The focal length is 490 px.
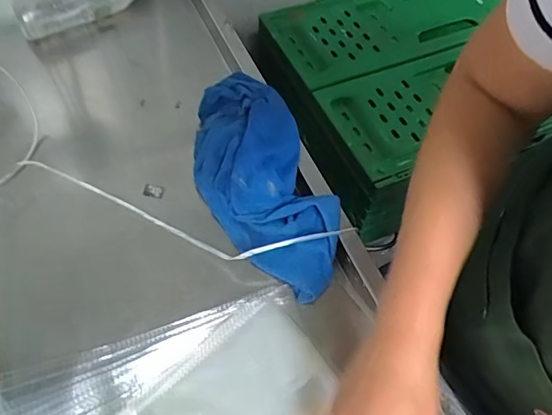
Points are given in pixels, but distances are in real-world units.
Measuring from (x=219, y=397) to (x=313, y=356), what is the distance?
0.10 meters

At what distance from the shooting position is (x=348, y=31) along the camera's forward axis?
0.85m

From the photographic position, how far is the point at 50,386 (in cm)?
47.1

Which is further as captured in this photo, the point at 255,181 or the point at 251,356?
the point at 255,181

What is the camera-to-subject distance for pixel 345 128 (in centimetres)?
72.5

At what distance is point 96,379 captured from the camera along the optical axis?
19.19 inches

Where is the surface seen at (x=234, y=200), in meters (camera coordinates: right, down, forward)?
(-0.048, -0.008, 0.566)

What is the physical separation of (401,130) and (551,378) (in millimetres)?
439

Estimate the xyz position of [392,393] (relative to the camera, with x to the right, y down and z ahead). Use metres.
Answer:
(0.082, 0.131, 0.343)

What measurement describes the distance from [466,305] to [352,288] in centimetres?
12.4

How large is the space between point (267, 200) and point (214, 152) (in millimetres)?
90

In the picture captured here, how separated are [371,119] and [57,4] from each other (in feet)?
1.68

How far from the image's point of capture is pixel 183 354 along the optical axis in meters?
0.50

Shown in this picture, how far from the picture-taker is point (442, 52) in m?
0.83

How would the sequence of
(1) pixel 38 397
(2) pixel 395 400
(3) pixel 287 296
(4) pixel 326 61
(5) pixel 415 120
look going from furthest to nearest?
(4) pixel 326 61
(5) pixel 415 120
(3) pixel 287 296
(1) pixel 38 397
(2) pixel 395 400

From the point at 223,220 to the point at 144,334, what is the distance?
15.4 centimetres

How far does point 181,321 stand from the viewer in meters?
0.52

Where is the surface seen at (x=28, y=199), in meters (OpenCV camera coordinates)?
(-0.298, -0.010, 0.588)

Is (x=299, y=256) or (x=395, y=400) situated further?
(x=299, y=256)

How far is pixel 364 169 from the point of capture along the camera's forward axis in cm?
68.8

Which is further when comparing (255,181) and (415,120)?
(415,120)

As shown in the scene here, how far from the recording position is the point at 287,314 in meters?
0.53

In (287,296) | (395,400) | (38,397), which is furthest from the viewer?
(287,296)
